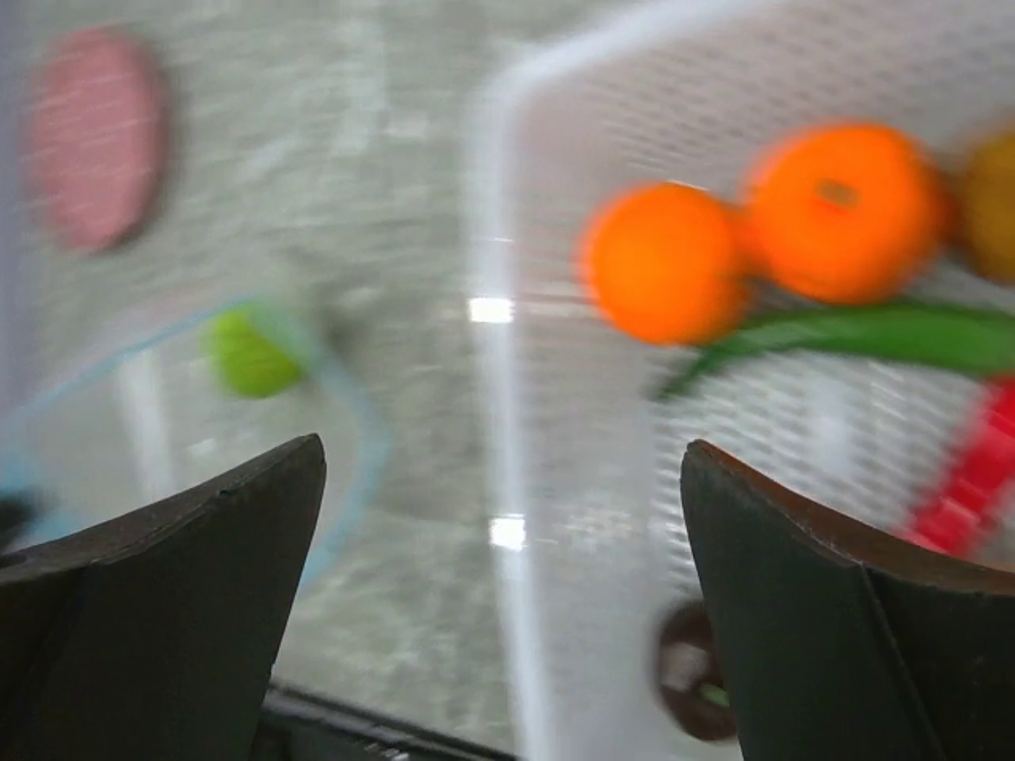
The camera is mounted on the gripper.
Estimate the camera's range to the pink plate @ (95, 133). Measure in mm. About 569 millimeters.
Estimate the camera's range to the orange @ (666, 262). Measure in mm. About 269 millimeters.
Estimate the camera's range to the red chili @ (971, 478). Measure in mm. About 258 millimeters.
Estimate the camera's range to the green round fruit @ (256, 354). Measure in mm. About 429 millimeters.
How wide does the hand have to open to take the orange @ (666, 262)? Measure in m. About 0.073 meters.
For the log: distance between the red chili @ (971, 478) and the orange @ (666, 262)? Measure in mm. About 156 millimeters.
